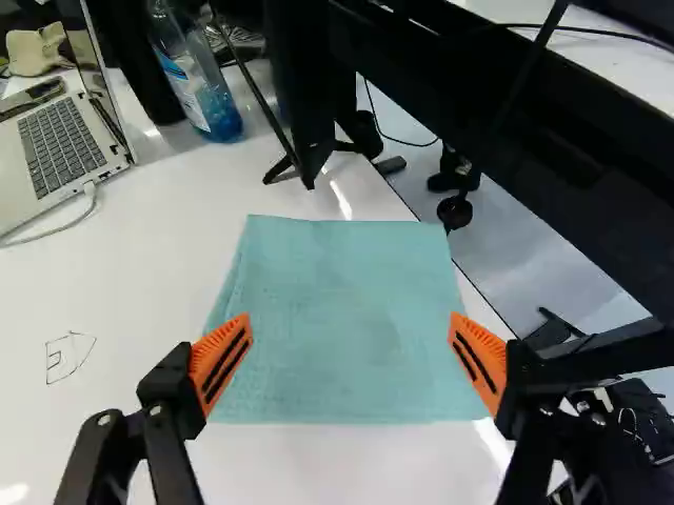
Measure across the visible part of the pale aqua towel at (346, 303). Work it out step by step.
Actual size: about 20.8 cm
Opposite edges: (346, 222), (346, 422)
Size in the image = 422 - 222 = 200 px
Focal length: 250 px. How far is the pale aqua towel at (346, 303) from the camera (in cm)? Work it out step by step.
Distance from the camera = focal length * actual size / size in the image = 250 * 20.8 / 200 = 26.0 cm
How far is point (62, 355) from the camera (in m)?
0.244
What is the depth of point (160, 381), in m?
0.103
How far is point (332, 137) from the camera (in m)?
0.302
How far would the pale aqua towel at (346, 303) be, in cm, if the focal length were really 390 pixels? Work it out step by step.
Distance from the camera = focal length * actual size / size in the image = 390 * 20.8 / 200 = 40.6 cm
